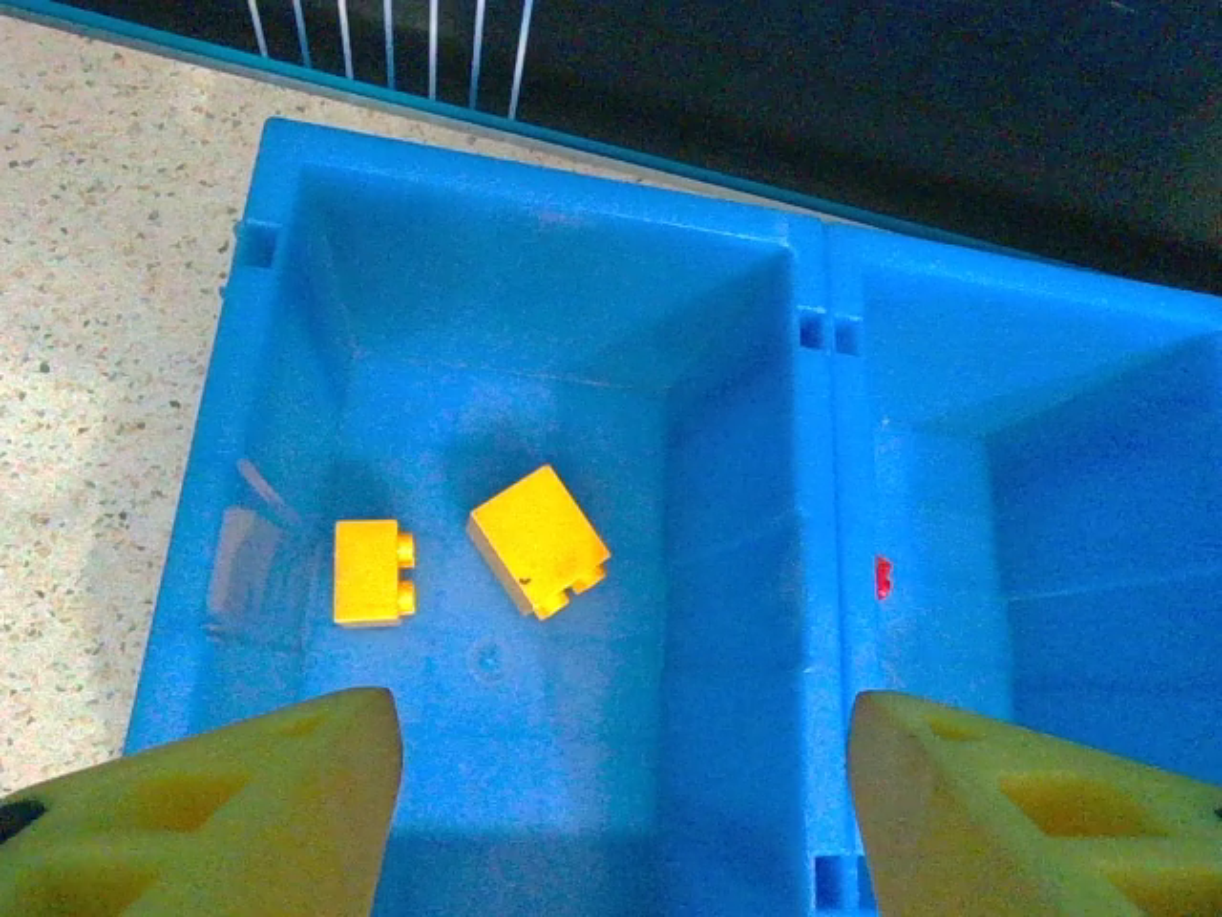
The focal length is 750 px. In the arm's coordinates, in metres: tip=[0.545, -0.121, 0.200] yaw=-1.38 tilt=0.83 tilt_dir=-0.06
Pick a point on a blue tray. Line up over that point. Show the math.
Blue tray: at (823, 440)
Where the gripper would land: (486, 712)
Gap right in the image: about 0.073 m
Gap up in the image: about 0.069 m
Image right, in the arm's axes = (cos(yaw), sin(yaw)) = (cos(-1.38), sin(-1.38)) = (0.190, -0.982)
Image up, in the arm's axes = (-sin(yaw), cos(yaw)) = (0.982, 0.190)
Move = gap right * image right + gap up * image up = 0.073 * (0.190, -0.982) + 0.069 * (0.982, 0.190) = (0.082, -0.059) m
Target = tip + move = (0.545, -0.121) + (0.082, -0.059) = (0.627, -0.180) m
Distance to move = sqrt(0.082^2 + (-0.059)^2) = 0.101 m
Lined up already (within 0.02 m)? 0.101 >= 0.02, so no
